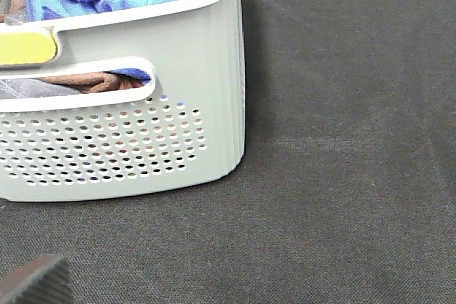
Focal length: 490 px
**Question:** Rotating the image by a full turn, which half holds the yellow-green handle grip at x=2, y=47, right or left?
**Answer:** left

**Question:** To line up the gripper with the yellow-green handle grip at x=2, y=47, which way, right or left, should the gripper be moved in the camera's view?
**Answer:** left

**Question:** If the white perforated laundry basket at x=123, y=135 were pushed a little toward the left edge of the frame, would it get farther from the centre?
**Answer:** yes

